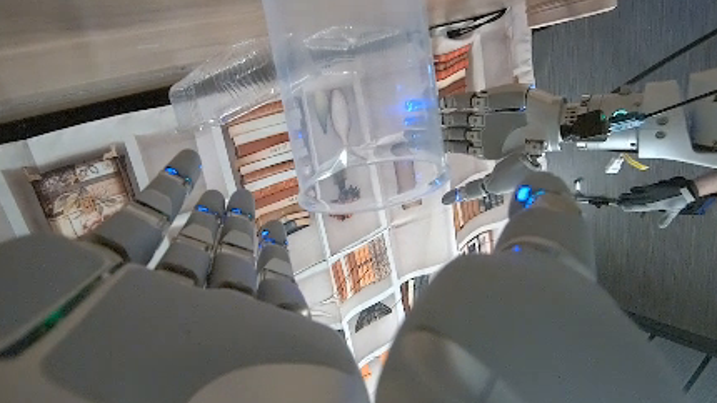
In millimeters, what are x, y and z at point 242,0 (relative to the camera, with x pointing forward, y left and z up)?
(185, 61, 97)

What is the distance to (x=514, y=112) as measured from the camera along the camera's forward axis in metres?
0.53

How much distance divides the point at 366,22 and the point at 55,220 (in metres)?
0.63

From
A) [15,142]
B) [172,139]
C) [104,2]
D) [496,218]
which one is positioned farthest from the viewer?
[496,218]

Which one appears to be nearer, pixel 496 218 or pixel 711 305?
pixel 496 218

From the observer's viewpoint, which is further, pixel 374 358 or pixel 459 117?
pixel 374 358

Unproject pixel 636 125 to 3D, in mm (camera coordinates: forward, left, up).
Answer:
(454, -296, 76)

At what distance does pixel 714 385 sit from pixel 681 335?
0.25 meters

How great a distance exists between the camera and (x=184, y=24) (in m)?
0.20

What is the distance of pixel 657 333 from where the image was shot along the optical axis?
2108mm

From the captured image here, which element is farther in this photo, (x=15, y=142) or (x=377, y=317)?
(x=377, y=317)

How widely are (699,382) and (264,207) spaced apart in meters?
2.13

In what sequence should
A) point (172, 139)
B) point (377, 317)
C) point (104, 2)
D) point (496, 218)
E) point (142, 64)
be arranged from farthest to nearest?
point (496, 218) → point (377, 317) → point (172, 139) → point (142, 64) → point (104, 2)

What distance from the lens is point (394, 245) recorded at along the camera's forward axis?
38.88 inches

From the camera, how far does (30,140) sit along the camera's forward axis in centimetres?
49.0

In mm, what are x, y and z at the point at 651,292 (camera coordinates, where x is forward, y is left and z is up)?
(2086, -1427, -419)

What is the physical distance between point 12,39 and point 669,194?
1.90 metres

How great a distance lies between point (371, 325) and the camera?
97.4 cm

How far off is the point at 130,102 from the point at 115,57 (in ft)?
1.34

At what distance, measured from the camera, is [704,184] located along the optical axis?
1520 millimetres

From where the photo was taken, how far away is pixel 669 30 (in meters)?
1.73

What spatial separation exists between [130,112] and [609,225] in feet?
7.48

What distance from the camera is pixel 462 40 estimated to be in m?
0.99
